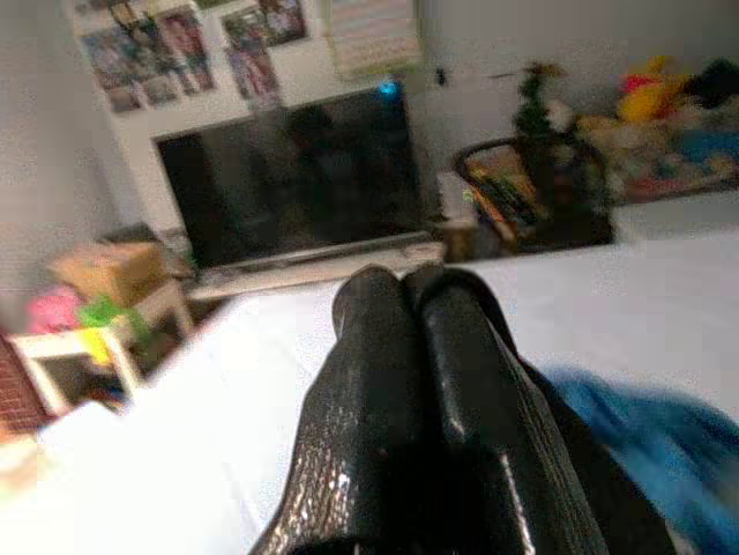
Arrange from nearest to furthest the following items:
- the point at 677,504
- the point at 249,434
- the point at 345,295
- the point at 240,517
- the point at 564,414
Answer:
the point at 564,414
the point at 345,295
the point at 677,504
the point at 240,517
the point at 249,434

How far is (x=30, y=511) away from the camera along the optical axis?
39.1 centimetres

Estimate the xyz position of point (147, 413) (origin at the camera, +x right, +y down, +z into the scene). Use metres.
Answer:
(-0.239, 0.151, 0.500)

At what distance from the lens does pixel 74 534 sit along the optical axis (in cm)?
35.5

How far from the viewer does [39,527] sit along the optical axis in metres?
0.371

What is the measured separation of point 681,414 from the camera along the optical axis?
25.6 centimetres

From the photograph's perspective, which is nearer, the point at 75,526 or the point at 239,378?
the point at 75,526

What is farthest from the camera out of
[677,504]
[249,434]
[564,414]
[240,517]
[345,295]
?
[249,434]

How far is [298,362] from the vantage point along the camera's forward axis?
534mm

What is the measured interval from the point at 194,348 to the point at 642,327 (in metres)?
0.539

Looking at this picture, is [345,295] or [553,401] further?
[345,295]

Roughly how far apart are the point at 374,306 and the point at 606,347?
16.79 inches

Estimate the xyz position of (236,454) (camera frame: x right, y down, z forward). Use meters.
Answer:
(-0.116, 0.158, 0.404)

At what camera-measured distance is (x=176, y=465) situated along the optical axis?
40.8 centimetres

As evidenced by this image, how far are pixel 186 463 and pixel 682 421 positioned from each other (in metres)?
0.374

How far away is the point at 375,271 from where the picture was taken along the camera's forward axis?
0.095 m

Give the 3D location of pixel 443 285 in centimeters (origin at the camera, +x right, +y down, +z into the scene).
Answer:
(1.3, 0.2, 8.5)

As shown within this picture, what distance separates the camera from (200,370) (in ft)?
1.870

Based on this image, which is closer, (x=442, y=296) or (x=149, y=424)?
(x=442, y=296)

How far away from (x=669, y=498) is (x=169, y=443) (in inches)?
15.84

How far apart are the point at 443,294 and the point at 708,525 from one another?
0.205m

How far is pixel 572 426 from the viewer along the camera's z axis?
0.068m

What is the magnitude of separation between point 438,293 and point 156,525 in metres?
0.364
